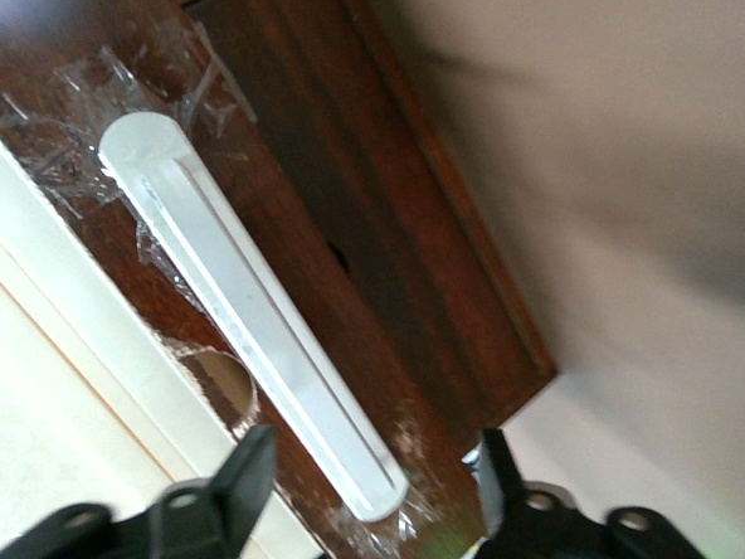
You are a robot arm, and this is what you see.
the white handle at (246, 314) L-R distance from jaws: left by 5.2 centimeters
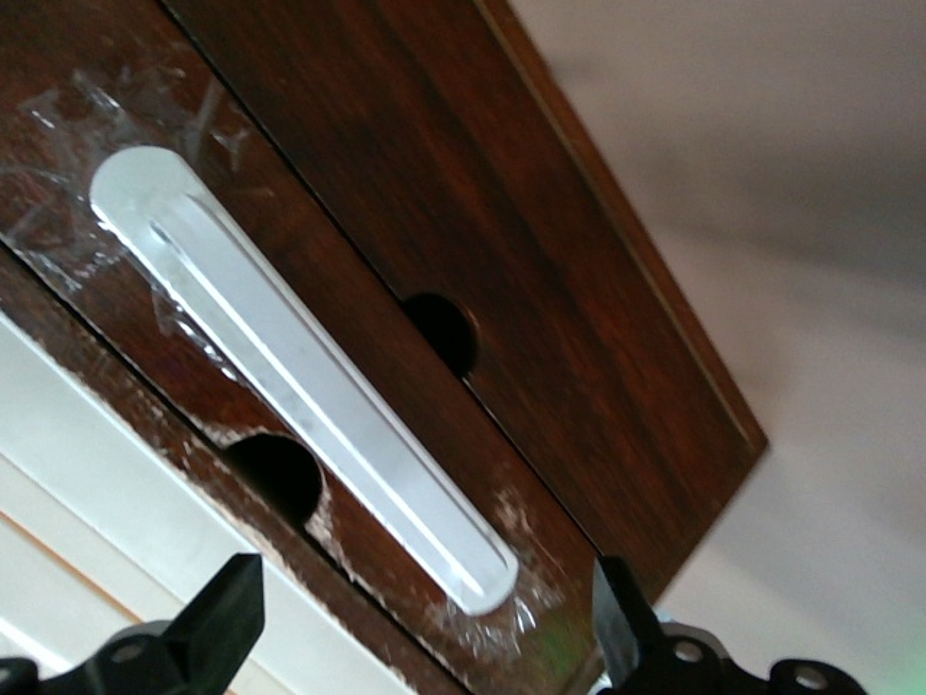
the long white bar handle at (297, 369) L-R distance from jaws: left by 4.7 centimeters
